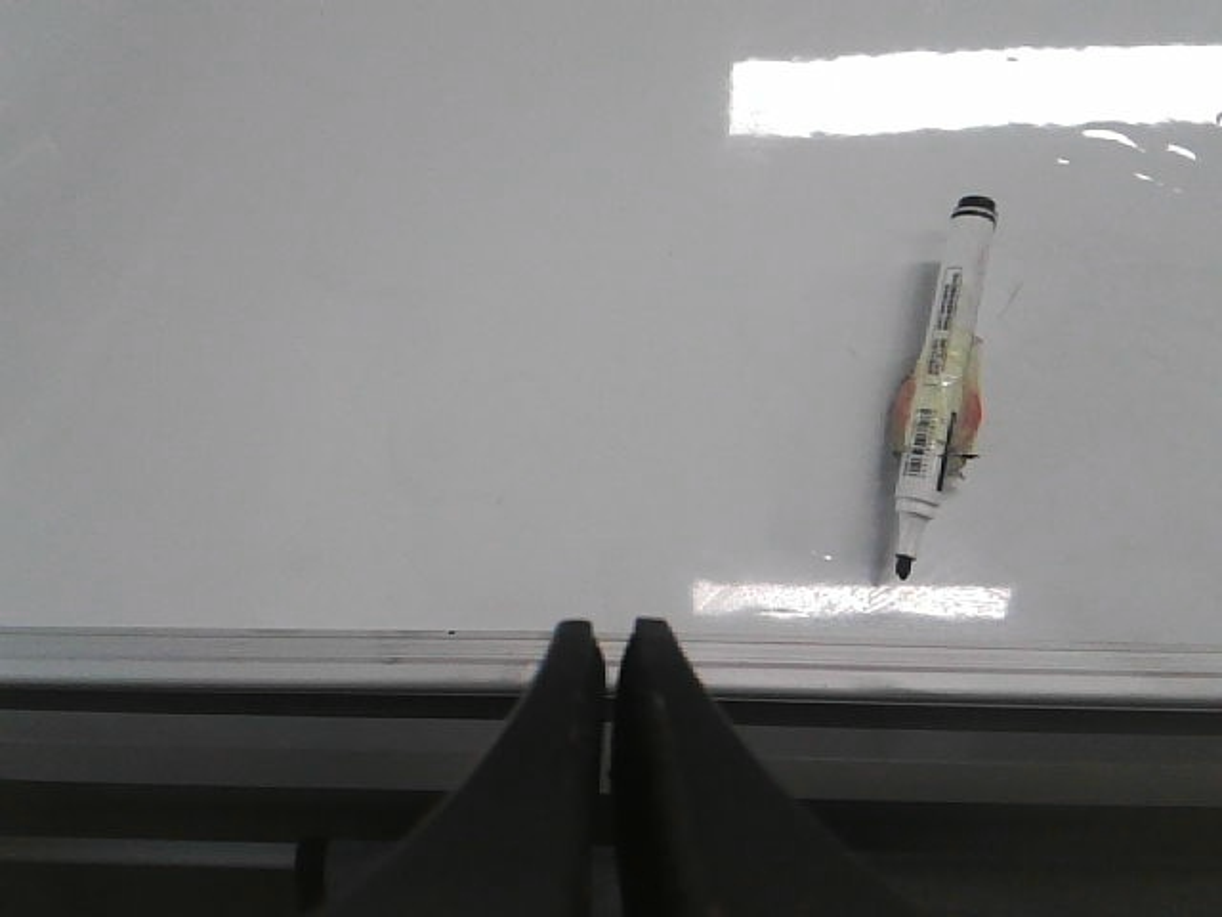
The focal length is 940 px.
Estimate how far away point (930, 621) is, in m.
0.33
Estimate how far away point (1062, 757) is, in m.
0.33
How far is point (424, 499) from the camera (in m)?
0.33
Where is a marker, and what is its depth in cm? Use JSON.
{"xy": [940, 392], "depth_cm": 31.7}
